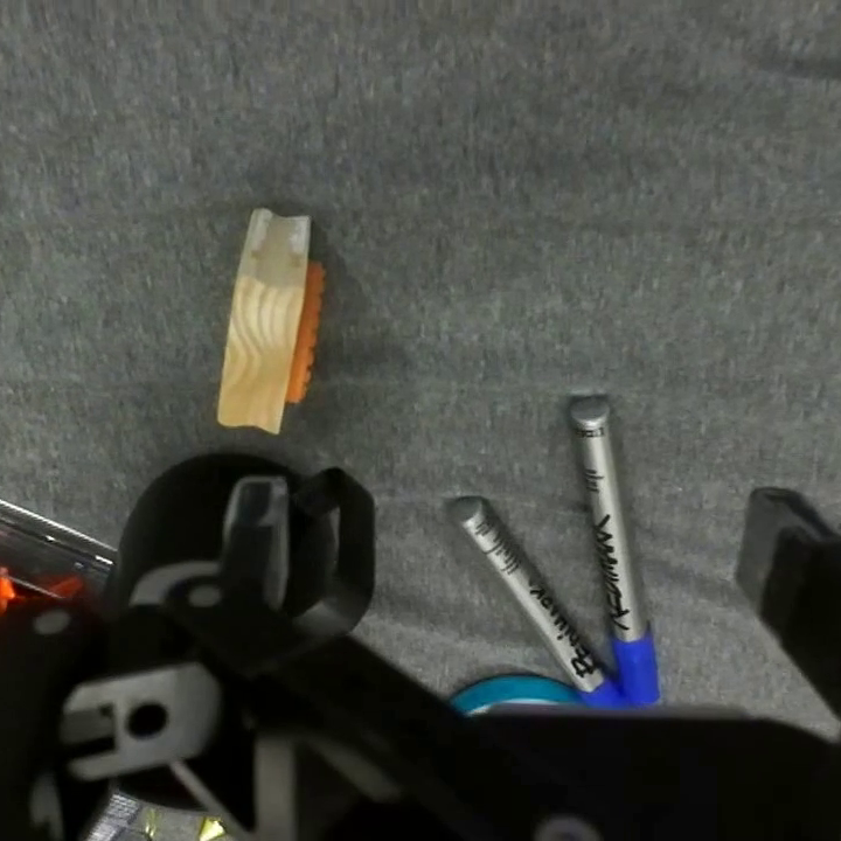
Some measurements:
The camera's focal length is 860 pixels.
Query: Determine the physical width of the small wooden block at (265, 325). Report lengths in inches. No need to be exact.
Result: roughly 1 in
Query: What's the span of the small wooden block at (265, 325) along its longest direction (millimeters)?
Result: roughly 68 mm
